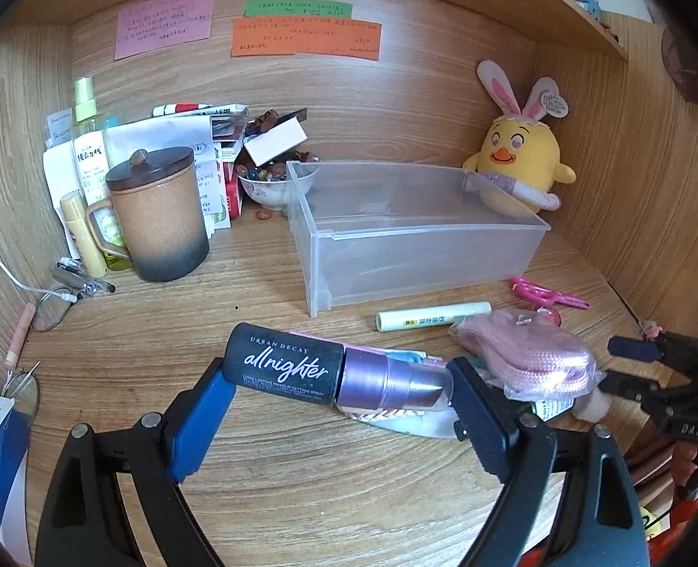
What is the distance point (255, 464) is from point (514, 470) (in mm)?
140

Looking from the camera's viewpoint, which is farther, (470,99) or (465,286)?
(470,99)

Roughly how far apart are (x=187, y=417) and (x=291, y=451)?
0.320 ft

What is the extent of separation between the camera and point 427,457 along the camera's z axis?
0.147 meters

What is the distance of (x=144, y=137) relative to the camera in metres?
0.200

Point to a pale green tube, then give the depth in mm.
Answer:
(432, 315), 224 mm

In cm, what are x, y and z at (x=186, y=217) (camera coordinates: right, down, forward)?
(-14.4, -5.9, 22.2)

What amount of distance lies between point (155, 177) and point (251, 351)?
179 millimetres

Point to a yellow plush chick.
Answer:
[519, 155]

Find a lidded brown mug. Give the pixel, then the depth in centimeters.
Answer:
(157, 215), 19.7 centimeters

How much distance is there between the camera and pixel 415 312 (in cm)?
22.3

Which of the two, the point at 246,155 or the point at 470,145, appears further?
the point at 470,145

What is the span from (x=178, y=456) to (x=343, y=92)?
436mm

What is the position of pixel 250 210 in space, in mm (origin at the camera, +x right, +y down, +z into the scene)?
(-131, -98, 359)

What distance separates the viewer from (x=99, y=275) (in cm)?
23.0

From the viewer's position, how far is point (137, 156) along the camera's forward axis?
178 mm

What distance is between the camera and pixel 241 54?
270 millimetres

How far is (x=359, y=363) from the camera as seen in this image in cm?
9.9

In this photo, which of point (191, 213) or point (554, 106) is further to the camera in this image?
point (554, 106)

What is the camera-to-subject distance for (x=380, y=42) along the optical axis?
0.304 meters

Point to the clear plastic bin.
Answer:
[416,243]
